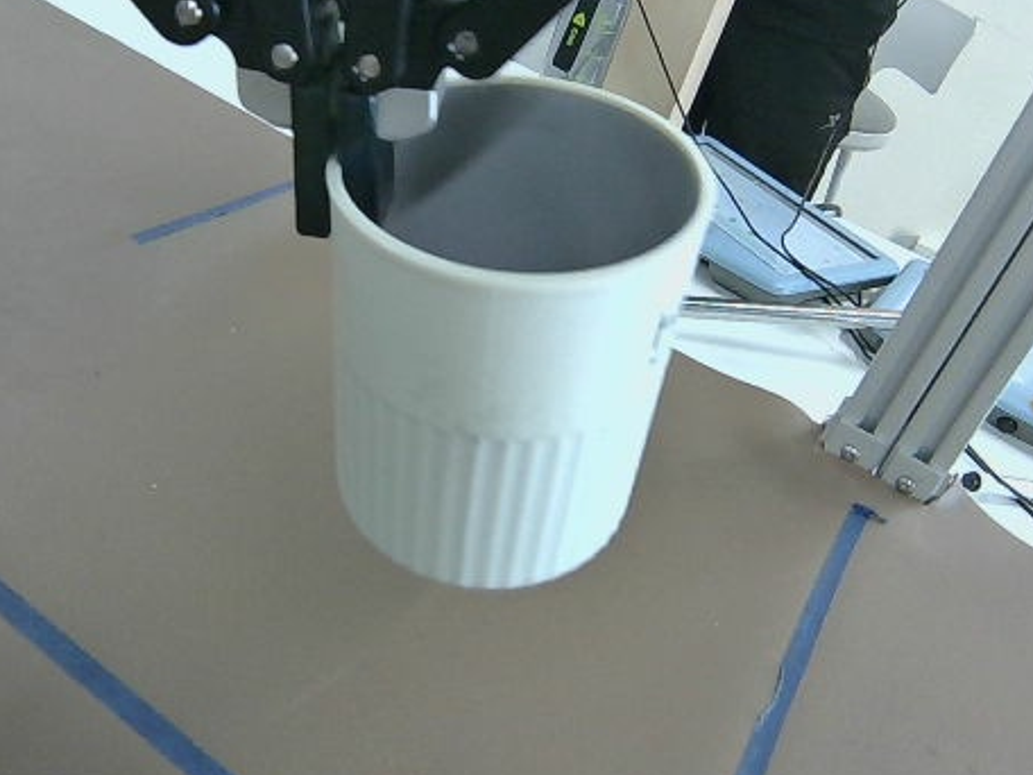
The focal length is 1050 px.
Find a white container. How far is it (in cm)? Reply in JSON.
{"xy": [506, 309], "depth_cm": 13.7}
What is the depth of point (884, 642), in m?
0.477
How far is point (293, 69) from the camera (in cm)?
14.2
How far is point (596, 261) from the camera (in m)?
0.192
